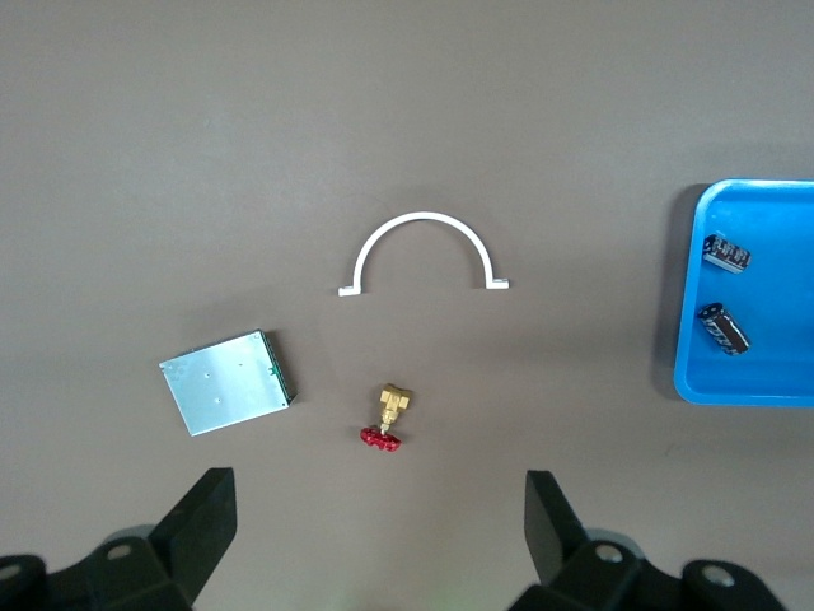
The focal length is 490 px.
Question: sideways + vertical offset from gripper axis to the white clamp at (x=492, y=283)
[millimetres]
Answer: 104 to the right; 58 up

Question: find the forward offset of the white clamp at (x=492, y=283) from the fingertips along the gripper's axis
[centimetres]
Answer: 41.4

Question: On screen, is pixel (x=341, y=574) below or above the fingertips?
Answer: below

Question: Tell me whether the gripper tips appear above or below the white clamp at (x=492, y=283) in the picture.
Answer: below

